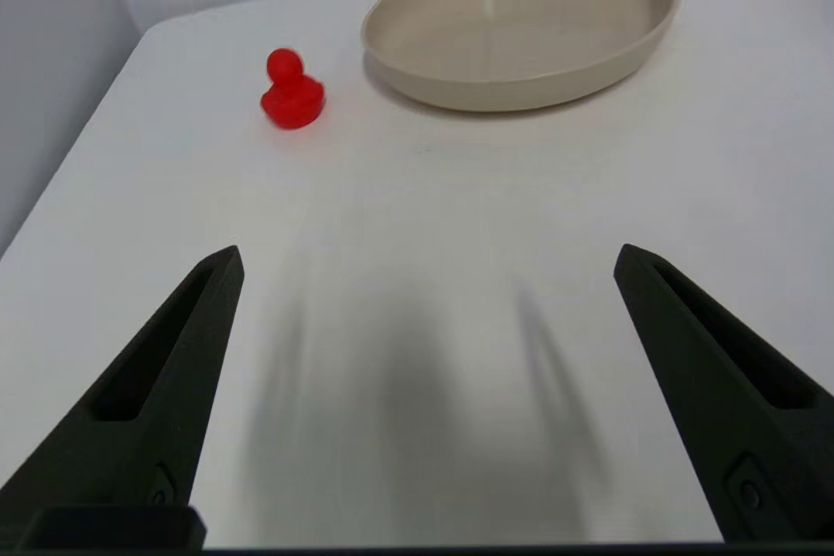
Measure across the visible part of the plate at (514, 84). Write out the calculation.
Physical size ≈ 18.2 cm
Edge pixels: (364, 55), (651, 55)
Size in the image = 651 − 364 = 287 px
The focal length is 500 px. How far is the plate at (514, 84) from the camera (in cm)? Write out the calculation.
Distance from the camera = focal length × physical size ÷ size in the image = 500 × 18.2 ÷ 287 = 31.7 cm
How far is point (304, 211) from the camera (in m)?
0.290
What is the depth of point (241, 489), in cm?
18.8
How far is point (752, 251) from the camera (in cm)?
21.6
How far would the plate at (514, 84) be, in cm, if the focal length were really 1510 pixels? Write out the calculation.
Distance from the camera = focal length × physical size ÷ size in the image = 1510 × 18.2 ÷ 287 = 95.8 cm
